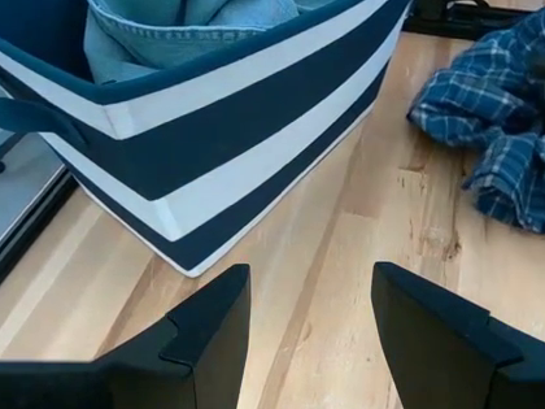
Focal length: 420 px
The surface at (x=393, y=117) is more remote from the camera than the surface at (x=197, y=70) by 35.7 cm.
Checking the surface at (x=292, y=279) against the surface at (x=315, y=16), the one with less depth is the surface at (x=315, y=16).
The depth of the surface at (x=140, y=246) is 48.3 cm.
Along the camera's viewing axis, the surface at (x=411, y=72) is 67.3 cm out.
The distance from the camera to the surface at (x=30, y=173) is 185.9 cm.
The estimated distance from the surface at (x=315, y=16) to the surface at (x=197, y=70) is 10.3 cm.
